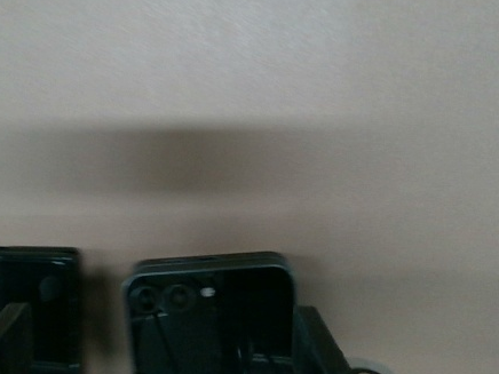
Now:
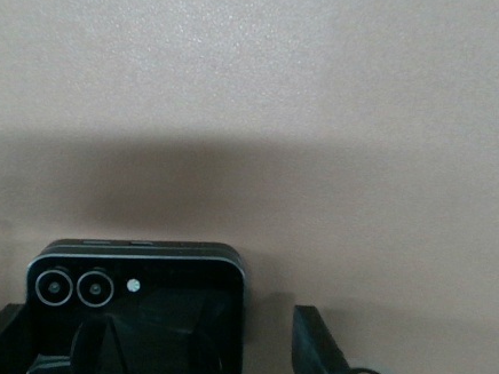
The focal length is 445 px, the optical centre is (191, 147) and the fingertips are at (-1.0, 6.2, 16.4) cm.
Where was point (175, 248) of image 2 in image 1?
[235, 259]
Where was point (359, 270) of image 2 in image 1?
[381, 239]
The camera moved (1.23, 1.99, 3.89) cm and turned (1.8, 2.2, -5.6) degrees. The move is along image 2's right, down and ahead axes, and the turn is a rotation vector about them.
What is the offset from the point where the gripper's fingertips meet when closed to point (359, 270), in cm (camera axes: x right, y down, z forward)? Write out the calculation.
Match in image 1: (381, 239)
Lens distortion: small
With the camera's turn undone = (381, 239) rotated by (-1.8, -2.2, 5.6) degrees = (352, 269)
Shift in x = 352 - 359 = -7 px, too small to triangulate
Depth by eye ≈ 15.5 cm
Right of the camera = (x - centre x) * depth / focal length = (359 - 191) * 15.5 / 445 = 5.9 cm
Down from the camera = (y - centre y) * depth / focal length = (270 - 147) * 15.5 / 445 = 4.3 cm
Offset = (right, down, depth) - fingertips = (5.9, 4.3, 15.5) - (-1.0, 6.2, 16.4) = (6.9, -1.9, -0.9) cm
If I closed now, would that point be between the fingertips? no
